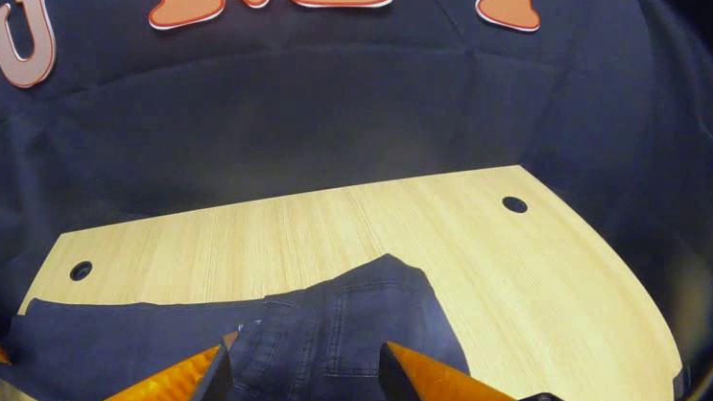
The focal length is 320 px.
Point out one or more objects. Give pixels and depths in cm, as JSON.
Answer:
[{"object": "legs", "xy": [113, 336], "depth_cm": 29.1}]

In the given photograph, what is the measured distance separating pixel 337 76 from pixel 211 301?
1.432ft

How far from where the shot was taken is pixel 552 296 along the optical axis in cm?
38.3

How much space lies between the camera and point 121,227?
1.723 feet

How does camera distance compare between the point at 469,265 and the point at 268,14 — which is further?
the point at 469,265

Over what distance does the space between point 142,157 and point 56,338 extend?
399mm

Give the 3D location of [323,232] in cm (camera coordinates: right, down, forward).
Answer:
(-5.4, 6.1, 51.7)

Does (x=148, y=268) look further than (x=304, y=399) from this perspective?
Yes

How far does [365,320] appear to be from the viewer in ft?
1.09

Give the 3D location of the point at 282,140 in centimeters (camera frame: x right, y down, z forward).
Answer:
(-12.5, -12.0, 52.0)

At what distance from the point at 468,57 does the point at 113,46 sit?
59.2cm

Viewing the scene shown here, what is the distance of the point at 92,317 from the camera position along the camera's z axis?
31.3cm

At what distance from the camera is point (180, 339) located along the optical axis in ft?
1.02

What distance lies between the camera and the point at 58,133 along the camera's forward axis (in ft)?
1.20

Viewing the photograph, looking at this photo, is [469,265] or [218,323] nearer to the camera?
[218,323]

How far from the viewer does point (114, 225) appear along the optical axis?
0.53 metres

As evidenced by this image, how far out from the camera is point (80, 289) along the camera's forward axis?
0.37 meters

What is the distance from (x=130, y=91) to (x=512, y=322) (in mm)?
691
